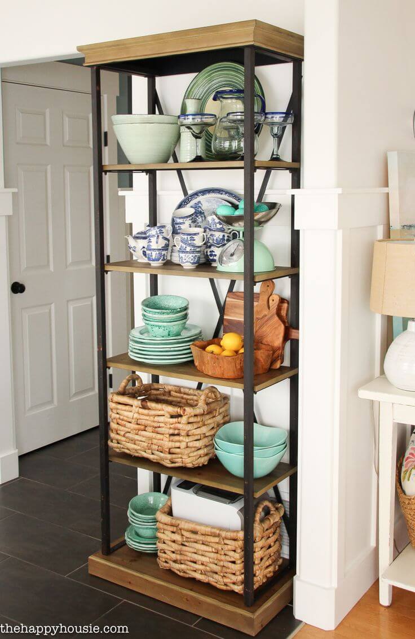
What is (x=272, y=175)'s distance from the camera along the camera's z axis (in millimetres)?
2619

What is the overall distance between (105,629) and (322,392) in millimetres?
1097

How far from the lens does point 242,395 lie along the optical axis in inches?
111

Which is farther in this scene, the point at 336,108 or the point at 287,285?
the point at 287,285

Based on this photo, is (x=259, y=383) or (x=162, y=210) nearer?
(x=259, y=383)

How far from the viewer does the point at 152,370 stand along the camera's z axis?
256 cm

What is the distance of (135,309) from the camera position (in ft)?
9.90

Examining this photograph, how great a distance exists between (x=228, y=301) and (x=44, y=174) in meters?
1.81

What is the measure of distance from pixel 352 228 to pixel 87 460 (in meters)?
2.23

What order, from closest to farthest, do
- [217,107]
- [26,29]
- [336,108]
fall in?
[336,108]
[217,107]
[26,29]

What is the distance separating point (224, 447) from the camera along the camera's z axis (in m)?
2.53

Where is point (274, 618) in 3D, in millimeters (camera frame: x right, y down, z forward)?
(237, 1051, 2518)

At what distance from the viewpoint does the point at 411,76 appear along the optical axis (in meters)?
2.69

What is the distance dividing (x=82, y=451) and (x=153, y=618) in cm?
169

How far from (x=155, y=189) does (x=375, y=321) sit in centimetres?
102

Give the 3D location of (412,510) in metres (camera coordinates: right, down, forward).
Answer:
(0.73, 0.68, 2.56)

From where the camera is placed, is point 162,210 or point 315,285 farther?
point 162,210

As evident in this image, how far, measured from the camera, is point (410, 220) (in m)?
2.56

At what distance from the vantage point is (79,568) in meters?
2.85

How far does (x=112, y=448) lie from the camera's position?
2752 mm

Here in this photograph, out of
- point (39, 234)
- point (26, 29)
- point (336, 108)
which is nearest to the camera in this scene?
point (336, 108)

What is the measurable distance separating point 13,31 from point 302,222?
1749 mm

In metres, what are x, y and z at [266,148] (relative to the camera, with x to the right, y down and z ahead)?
(0.22, -0.63, 2.62)
